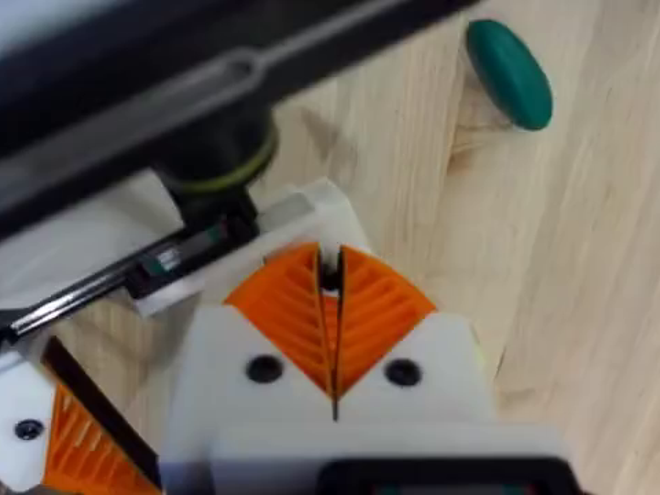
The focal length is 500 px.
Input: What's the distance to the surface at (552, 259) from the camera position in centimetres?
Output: Approximately 43.5 centimetres.
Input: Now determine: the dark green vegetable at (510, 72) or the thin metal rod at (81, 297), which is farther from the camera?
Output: The farther one is the dark green vegetable.
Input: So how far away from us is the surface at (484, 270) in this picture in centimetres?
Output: 42.6 centimetres, roughly.
